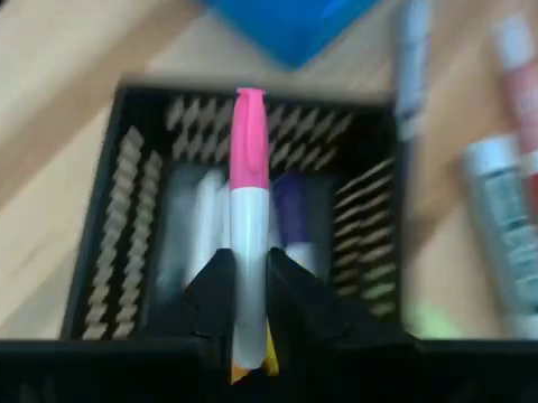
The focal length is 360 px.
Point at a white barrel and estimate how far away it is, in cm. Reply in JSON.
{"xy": [248, 242], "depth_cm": 10.3}
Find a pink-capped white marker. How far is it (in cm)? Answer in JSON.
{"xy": [248, 168], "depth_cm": 10.8}
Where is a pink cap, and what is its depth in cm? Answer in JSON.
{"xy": [249, 133], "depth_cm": 11.1}
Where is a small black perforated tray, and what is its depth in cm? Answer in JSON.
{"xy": [138, 191], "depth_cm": 15.9}
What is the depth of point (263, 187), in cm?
10.8
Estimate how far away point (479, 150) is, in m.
0.17
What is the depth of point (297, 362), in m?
0.08
